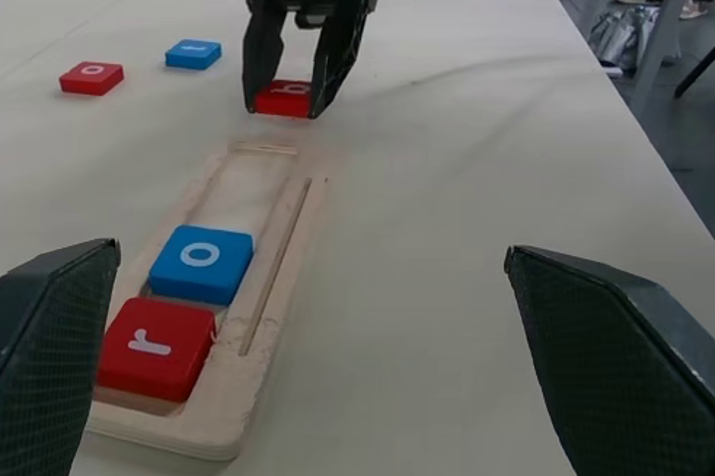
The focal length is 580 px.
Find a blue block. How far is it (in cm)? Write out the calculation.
Location: (192, 51)
Endpoints: (165, 53), (221, 57)
Apparent size = √((221 − 165)² + (57 − 53)²) = 56 px
Real size ≈ 3.9 cm
Depth = focal length × real size / apparent size = 580 × 3.9 / 56 = 40.4 cm
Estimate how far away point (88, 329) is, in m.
0.088
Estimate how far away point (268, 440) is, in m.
0.165
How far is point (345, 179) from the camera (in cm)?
28.0
